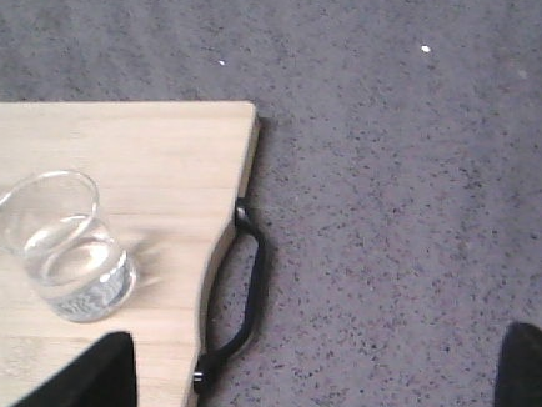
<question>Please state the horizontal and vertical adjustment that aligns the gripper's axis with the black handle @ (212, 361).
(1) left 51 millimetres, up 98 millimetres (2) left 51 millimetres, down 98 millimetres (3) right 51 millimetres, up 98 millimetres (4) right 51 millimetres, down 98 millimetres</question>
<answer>2</answer>
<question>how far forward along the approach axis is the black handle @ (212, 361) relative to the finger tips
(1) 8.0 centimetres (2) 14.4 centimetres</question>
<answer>2</answer>
